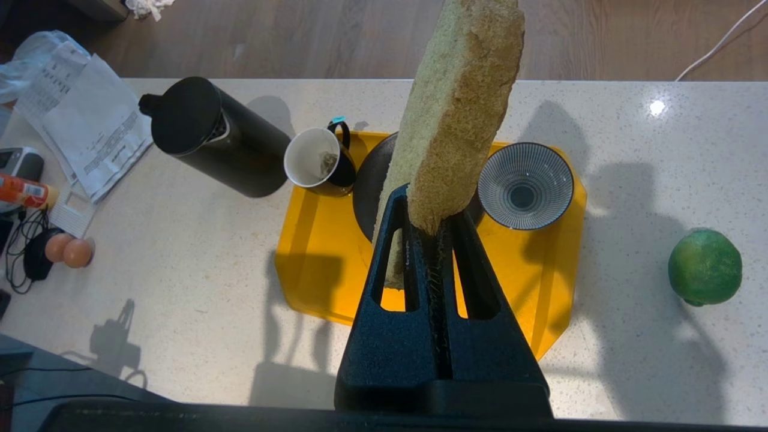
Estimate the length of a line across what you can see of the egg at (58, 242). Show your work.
Actual size ≈ 6.1 cm
Edge pixels: (50, 261), (63, 233)
Size in pixels = √((63 − 50)² + (261 − 233)²) = 31 px
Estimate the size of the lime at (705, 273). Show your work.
Actual size ≈ 8.1 cm
Edge pixels: (705, 229), (705, 303)
Size in pixels = 303 − 229 = 74 px
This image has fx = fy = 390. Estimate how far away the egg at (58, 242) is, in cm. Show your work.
Depth = focal length × actual size / size in pixels = 390 × 6.1 / 31 = 76.7 cm
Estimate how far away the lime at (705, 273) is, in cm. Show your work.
Depth = focal length × actual size / size in pixels = 390 × 8.1 / 74 = 42.7 cm
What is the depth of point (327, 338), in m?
0.588
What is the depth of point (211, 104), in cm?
52.5
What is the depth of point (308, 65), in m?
1.747
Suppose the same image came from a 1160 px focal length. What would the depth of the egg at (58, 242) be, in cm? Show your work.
Depth = focal length × actual size / size in pixels = 1160 × 6.1 / 31 = 228.3 cm
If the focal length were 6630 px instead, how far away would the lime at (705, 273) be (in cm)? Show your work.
Depth = focal length × actual size / size in pixels = 6630 × 8.1 / 74 = 725.7 cm
